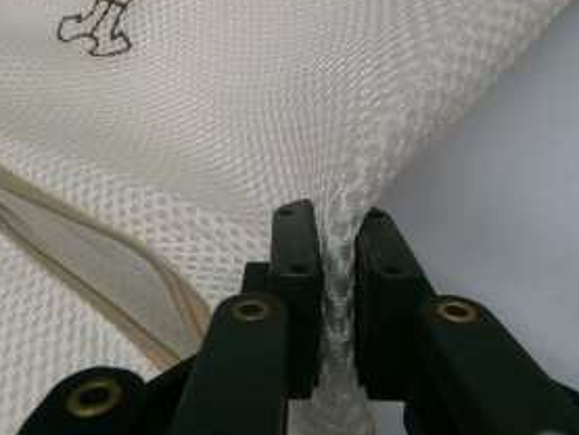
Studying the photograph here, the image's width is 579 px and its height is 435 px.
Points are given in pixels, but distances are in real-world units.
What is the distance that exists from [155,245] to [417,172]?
8.8 centimetres

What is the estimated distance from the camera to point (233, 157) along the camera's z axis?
161mm

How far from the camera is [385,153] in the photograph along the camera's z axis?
0.100 m

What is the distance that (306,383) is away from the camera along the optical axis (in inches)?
3.13

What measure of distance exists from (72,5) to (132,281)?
0.531 feet

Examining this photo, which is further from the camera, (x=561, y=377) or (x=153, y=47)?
(x=153, y=47)

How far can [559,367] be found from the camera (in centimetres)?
11.9

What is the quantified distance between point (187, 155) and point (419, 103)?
9.1cm

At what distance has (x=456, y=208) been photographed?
0.479ft

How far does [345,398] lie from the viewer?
85 mm

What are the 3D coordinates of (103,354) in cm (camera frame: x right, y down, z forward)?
(-4.6, 3.4, 11.2)

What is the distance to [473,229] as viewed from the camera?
142mm

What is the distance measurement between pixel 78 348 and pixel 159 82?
11.6 centimetres

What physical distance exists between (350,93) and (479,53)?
42 mm

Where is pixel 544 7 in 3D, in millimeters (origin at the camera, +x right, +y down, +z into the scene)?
(67, -55, 119)

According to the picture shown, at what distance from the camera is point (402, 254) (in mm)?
82

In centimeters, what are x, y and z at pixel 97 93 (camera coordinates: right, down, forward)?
(-8.1, -5.2, 19.0)

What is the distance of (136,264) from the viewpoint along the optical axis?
12.6cm

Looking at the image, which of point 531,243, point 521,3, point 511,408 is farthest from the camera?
point 531,243

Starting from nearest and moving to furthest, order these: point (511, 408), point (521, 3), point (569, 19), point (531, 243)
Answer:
point (511, 408) < point (521, 3) < point (531, 243) < point (569, 19)

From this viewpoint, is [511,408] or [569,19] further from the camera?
[569,19]

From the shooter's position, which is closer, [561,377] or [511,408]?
[511,408]

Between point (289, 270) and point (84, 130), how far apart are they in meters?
0.132
